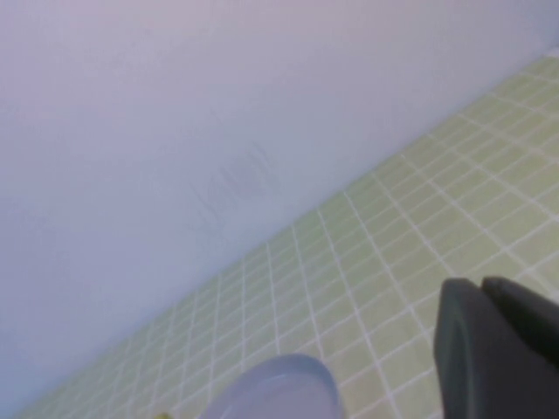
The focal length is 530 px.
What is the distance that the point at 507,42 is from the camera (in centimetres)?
76.6

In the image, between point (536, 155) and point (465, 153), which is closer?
point (536, 155)

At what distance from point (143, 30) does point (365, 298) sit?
1.477 feet

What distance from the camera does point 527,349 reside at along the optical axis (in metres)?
0.087

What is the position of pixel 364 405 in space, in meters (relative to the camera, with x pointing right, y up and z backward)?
(0.072, -0.154, -0.445)

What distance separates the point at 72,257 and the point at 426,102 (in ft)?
1.962

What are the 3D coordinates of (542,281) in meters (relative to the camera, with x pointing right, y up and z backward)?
(0.212, -0.049, -0.428)

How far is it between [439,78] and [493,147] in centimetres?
17.6

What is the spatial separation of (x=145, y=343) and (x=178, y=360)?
14.6 cm

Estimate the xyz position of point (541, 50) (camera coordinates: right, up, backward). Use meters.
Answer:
(0.382, 0.248, -0.775)

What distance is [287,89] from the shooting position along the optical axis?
2.495 feet

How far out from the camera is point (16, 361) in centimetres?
92.2

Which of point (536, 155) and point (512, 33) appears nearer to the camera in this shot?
point (536, 155)

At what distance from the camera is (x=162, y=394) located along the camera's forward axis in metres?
0.685

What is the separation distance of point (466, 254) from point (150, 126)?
0.471 m

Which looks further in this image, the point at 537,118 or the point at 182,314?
the point at 182,314

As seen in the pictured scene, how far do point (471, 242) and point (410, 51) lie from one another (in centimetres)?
34.7

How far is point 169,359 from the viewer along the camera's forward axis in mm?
756

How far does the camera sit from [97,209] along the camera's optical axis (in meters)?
0.812

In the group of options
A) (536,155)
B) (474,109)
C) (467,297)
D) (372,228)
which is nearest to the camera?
(467,297)

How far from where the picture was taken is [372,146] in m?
0.816

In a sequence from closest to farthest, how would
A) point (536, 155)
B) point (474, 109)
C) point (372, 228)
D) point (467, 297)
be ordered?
1. point (467, 297)
2. point (536, 155)
3. point (372, 228)
4. point (474, 109)

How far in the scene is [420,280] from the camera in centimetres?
52.9
